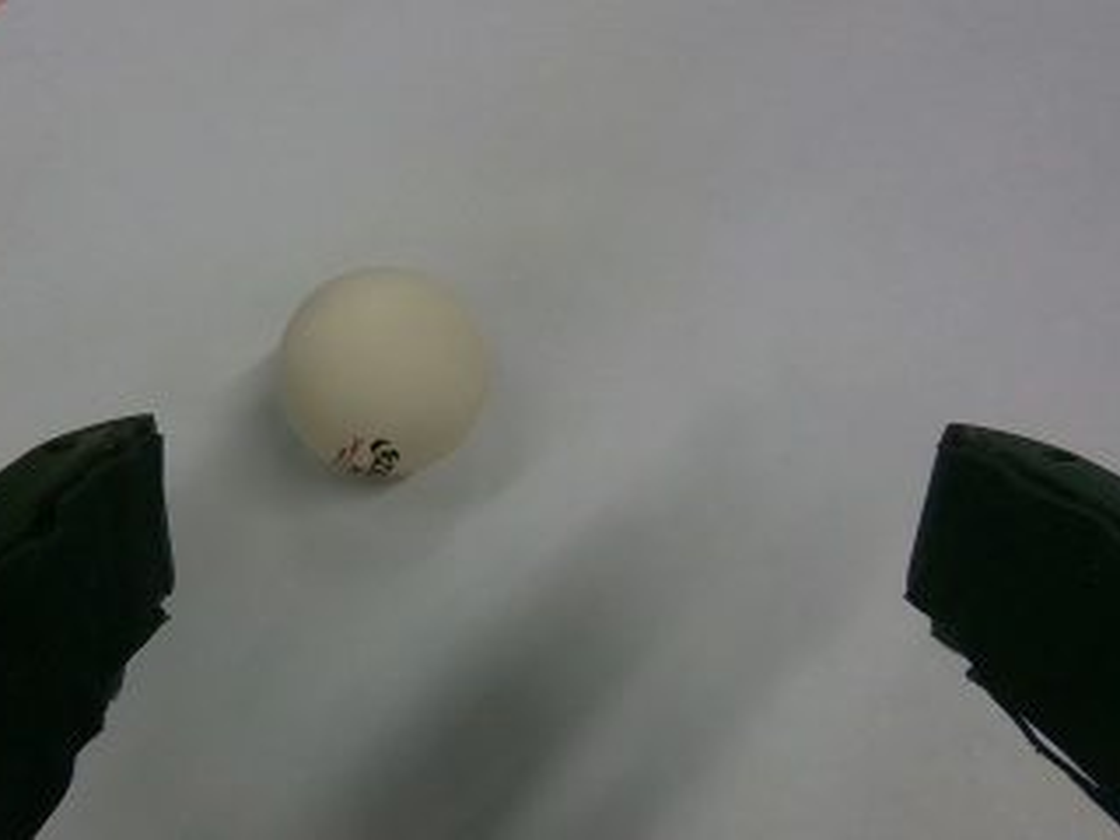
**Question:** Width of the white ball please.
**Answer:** 1.5 in

